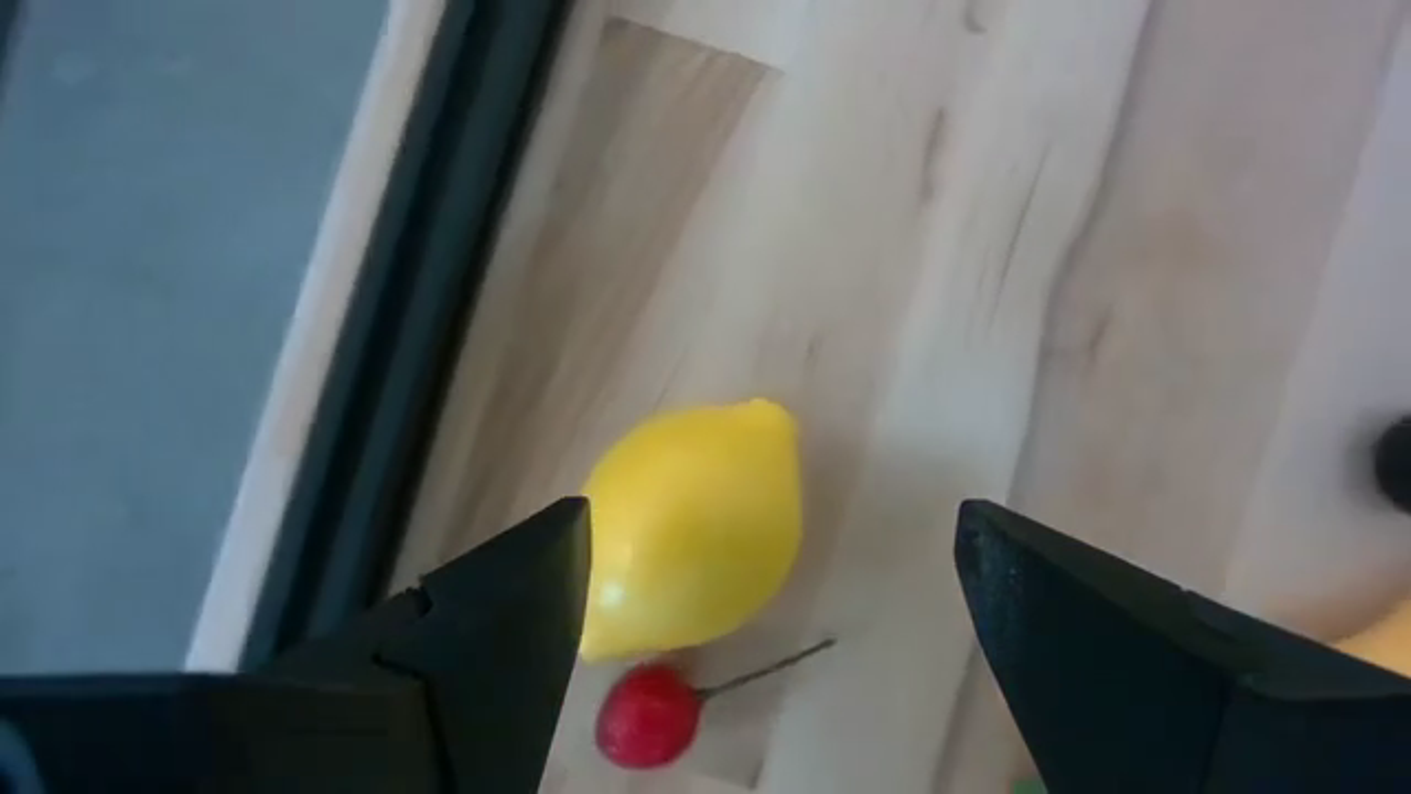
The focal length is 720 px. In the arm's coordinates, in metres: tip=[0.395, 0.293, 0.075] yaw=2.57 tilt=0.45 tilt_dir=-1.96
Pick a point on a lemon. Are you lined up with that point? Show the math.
Lemon: pixel (693, 488)
Where the gripper would land: (777, 516)
Error right in the image ≈ -0.015 m
Error up in the image ≈ 0.006 m
Image right, in the arm's axes = (cos(yaw), sin(yaw)) = (cos(2.57), sin(2.57)) = (-0.841, 0.541)
Image up, in the arm's axes = (-sin(yaw), cos(yaw)) = (-0.541, -0.841)
Move = error right * image right + error up * image up = -0.015 * (-0.841, 0.541) + 0.006 * (-0.541, -0.841) = (0.009, -0.013) m
Goal = tip + move = (0.395, 0.293) + (0.009, -0.013) = (0.404, 0.280) m
Distance to move = sqrt(0.009^2 + (-0.013)^2) = 0.016 m
Lined up (within 0.02 m)? 0.016 < 0.02, so yes
